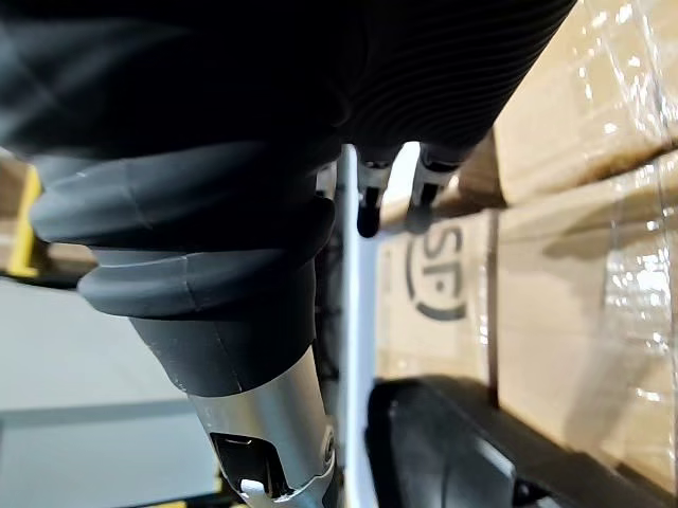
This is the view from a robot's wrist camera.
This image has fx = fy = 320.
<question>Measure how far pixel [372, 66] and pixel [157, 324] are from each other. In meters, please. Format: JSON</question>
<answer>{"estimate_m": 0.064}</answer>
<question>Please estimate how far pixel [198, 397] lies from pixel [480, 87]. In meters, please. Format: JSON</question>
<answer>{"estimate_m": 0.092}</answer>
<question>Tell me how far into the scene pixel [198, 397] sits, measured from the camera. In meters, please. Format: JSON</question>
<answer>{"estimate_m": 0.071}</answer>
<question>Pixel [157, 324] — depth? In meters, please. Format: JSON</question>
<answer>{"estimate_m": 0.060}</answer>
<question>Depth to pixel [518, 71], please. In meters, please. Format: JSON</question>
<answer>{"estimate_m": 0.067}</answer>
